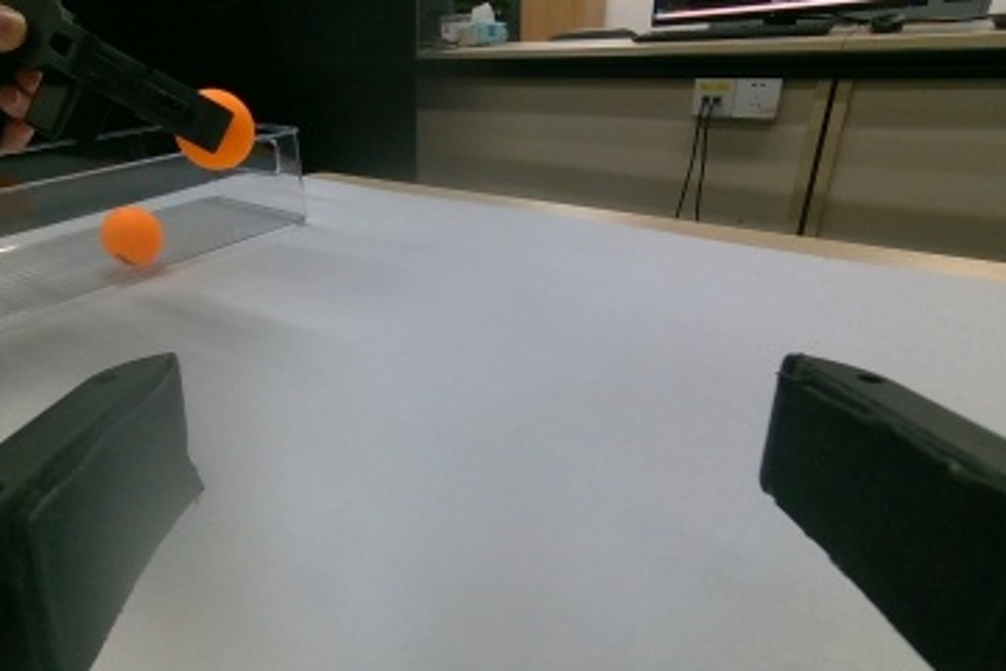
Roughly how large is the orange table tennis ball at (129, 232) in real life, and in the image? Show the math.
Physical span ≈ 4.0 cm
Opposite edges: (104, 220), (161, 249)
Apparent span = sqrt((161 - 104)^2 + (249 - 220)^2) = 64 px
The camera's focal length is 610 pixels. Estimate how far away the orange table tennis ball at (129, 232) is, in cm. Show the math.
Distance = focal length * physical span / apparent span = 610 * 4.0 / 64 = 38.1 cm
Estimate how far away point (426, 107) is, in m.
1.91
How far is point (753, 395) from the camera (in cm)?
25.0
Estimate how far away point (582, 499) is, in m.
0.20
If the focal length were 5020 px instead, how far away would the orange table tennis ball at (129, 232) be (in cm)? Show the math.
Distance = focal length * physical span / apparent span = 5020 * 4.0 / 64 = 313.8 cm
